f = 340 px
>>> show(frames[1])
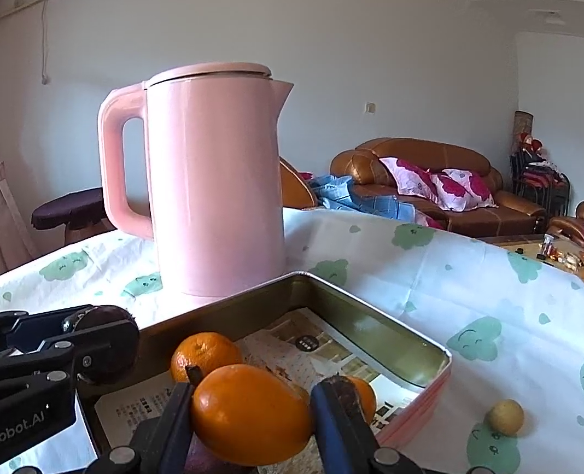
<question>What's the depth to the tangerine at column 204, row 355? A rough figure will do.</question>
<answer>188 mm.</answer>
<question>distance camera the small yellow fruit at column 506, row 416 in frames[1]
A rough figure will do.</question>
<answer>167 mm.</answer>
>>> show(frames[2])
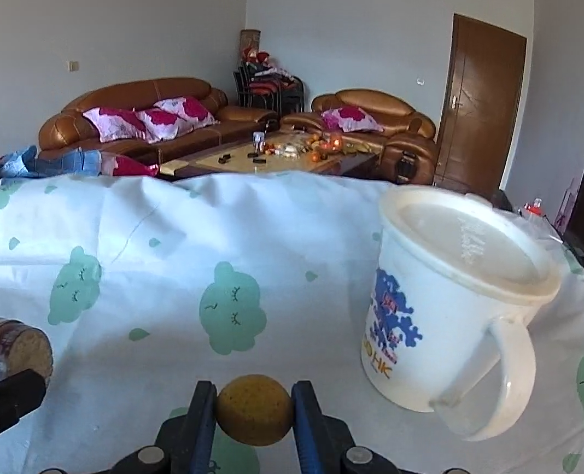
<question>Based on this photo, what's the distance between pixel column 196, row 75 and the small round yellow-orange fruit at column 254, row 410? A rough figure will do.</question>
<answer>3911 mm.</answer>
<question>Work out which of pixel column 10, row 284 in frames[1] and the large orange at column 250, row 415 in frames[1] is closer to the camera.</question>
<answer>The large orange at column 250, row 415 in frames[1].</answer>
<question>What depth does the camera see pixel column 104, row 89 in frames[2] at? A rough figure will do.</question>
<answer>2271 mm.</answer>
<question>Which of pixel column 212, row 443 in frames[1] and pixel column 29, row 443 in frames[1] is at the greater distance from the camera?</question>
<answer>Pixel column 212, row 443 in frames[1].</answer>
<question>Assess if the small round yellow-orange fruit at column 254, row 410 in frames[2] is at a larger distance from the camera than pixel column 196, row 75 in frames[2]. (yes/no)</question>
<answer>No.</answer>
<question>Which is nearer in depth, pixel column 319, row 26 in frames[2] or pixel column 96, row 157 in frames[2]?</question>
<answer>Pixel column 96, row 157 in frames[2].</answer>
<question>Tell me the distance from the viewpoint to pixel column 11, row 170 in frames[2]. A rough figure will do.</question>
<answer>936 mm.</answer>
